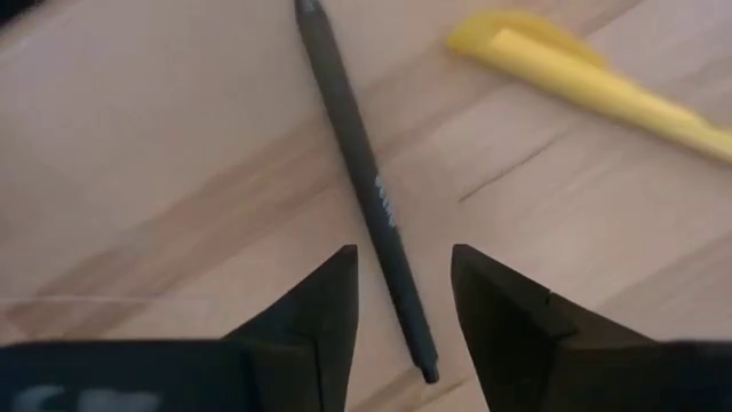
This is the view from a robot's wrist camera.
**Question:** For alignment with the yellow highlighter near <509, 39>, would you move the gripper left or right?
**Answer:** Right

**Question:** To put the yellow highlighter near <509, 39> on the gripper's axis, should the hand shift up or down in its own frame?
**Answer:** Up

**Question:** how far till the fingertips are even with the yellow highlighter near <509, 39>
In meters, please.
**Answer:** 0.021 m

